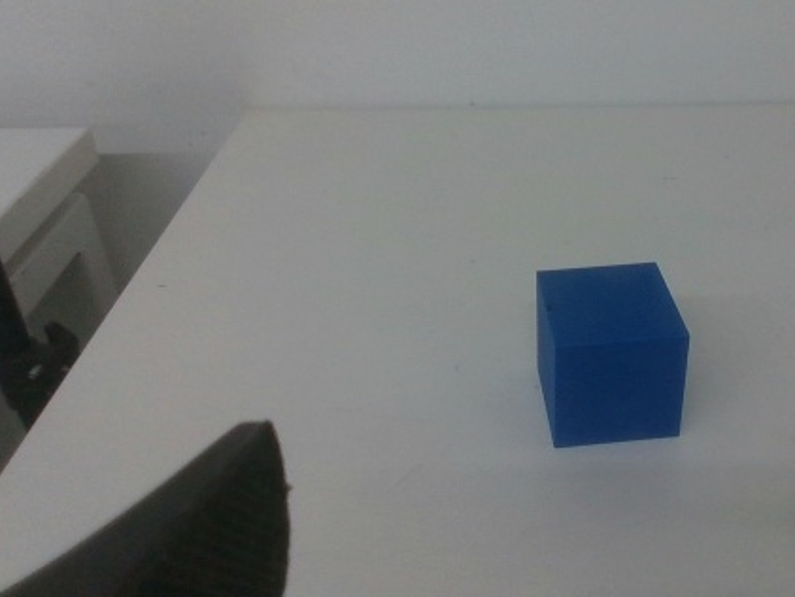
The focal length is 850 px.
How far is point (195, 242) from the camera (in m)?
0.482
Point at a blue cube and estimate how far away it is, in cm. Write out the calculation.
Pixel: (610, 352)
Endpoints: (606, 267), (620, 440)
Span in the image = sqrt((620 - 606)**2 + (440 - 267)**2) = 174 px
Real span ~ 6.9 cm
Depth = focal length * real span / span in the image = 850 * 6.9 / 174 = 33.7 cm
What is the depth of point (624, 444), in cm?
33.8
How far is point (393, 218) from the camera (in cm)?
50.3
